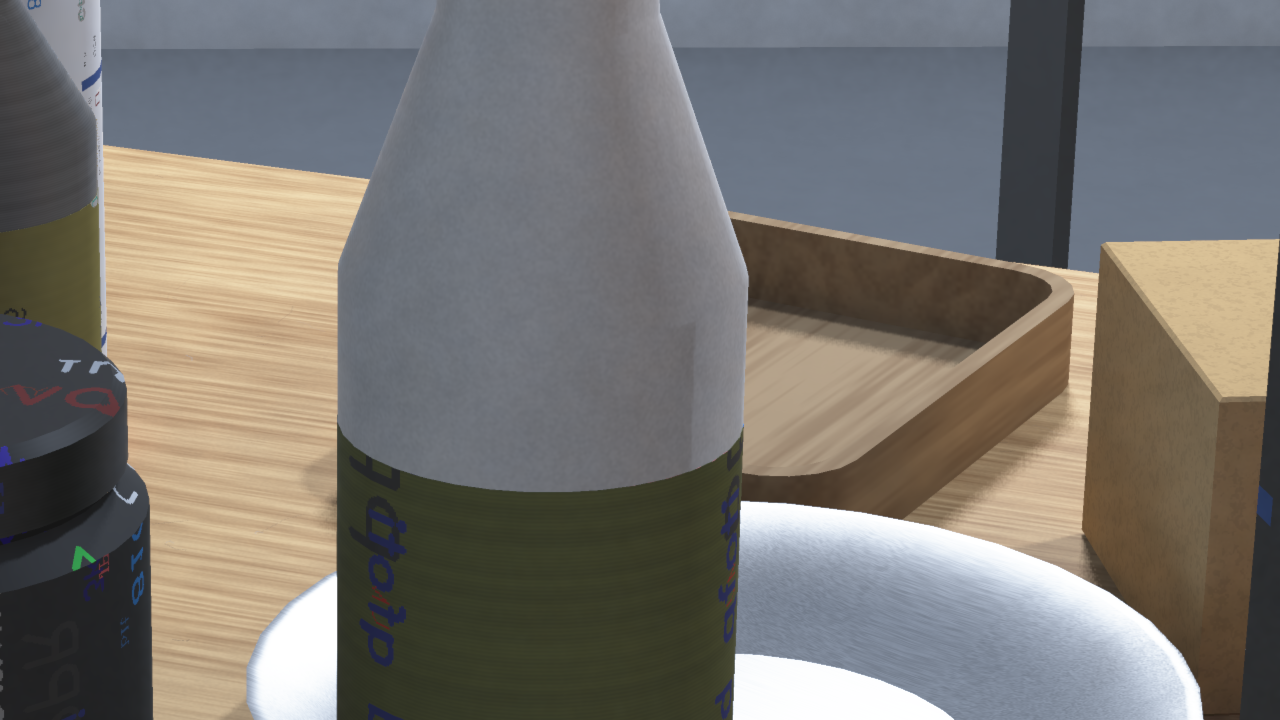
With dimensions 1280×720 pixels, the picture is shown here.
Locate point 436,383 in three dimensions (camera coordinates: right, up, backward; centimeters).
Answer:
(-2.9, -0.3, -57.5)

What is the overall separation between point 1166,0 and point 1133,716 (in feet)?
11.67

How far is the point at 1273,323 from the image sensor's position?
2.056ft

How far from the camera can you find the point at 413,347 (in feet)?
1.89

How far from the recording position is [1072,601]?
31.01 inches

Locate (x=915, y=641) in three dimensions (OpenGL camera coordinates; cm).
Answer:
(5.3, -5.5, -79.4)

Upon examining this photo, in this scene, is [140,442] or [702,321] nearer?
[702,321]

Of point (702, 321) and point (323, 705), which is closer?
point (702, 321)

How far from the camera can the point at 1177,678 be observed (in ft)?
2.46

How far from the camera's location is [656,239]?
0.57m

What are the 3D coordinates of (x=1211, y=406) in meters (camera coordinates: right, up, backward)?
(0.107, -0.009, -0.768)

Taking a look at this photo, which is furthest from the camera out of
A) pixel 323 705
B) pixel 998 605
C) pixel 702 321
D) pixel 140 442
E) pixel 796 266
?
pixel 796 266

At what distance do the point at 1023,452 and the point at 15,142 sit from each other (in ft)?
0.83

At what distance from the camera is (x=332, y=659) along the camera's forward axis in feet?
2.50

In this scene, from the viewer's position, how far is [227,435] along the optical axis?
35.95 inches

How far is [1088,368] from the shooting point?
0.97m

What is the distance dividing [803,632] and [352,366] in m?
0.23

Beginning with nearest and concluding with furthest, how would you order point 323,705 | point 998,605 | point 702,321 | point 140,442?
point 702,321 → point 323,705 → point 998,605 → point 140,442

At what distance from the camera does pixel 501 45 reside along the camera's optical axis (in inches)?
22.42

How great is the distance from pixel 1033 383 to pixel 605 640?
0.36 m

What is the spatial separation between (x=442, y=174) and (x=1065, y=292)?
39.9 centimetres

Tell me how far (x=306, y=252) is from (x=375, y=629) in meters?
0.45
